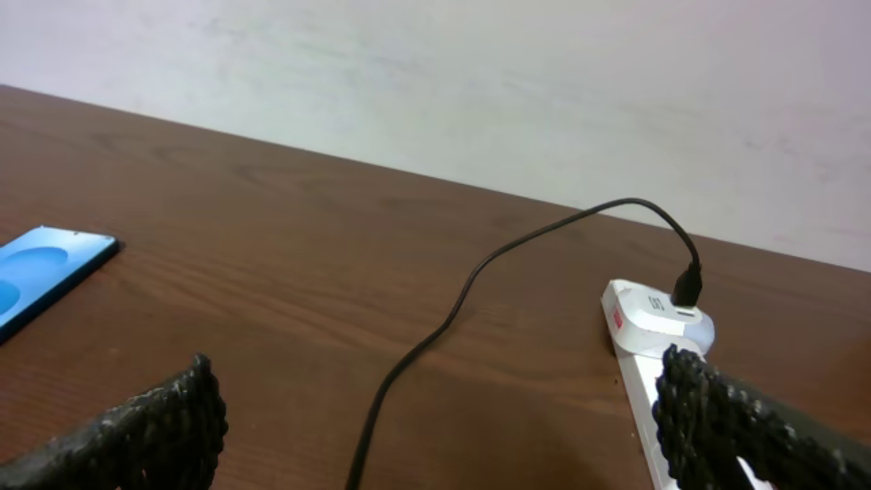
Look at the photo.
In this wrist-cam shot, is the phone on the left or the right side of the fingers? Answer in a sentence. The side of the gripper that the phone is on is the left.
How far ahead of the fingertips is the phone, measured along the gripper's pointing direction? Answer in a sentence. In the pointing direction, the distance still to close between the jaws and the phone is 24.1 cm.
